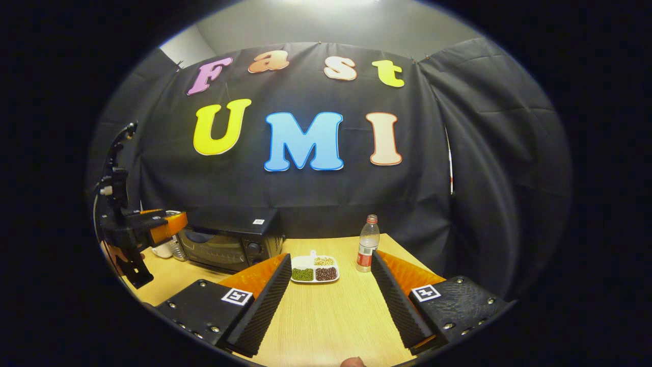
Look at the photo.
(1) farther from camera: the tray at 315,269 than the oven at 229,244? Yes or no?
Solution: Yes.
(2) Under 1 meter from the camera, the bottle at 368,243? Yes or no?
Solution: Yes.
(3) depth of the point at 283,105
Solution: 0.600 meters.
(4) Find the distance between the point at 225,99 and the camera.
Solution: 0.565 meters.
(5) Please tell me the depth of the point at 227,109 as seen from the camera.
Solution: 0.577 meters.
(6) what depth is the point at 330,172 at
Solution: 0.646 meters.
